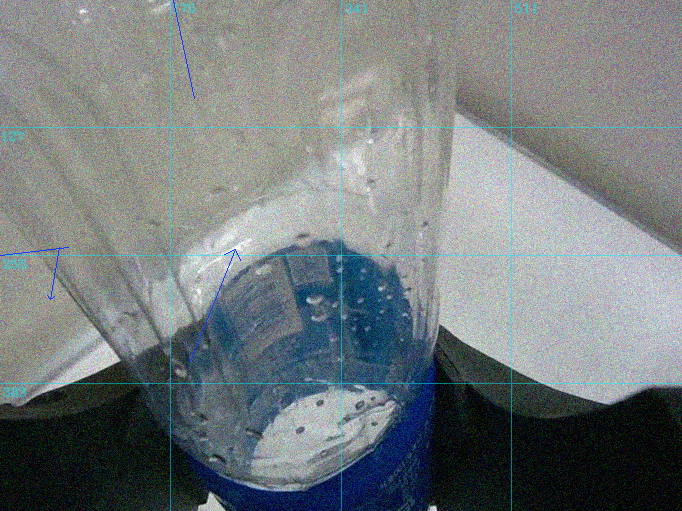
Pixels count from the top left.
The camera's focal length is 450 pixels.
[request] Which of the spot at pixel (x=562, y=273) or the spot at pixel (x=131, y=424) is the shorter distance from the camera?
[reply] the spot at pixel (x=131, y=424)
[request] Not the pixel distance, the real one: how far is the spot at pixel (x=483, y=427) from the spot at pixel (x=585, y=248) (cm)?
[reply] 71.9 cm
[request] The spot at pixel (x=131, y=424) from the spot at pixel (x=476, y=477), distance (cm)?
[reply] 5.8 cm
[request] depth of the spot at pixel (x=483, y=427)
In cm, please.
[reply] 7.1 cm
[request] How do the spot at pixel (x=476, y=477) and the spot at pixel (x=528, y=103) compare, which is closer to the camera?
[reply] the spot at pixel (x=476, y=477)
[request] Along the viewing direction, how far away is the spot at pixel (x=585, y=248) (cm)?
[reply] 69.3 cm
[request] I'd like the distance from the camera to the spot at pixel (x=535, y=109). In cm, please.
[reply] 81.2 cm
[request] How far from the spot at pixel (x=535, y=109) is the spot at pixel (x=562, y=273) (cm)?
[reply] 33.0 cm
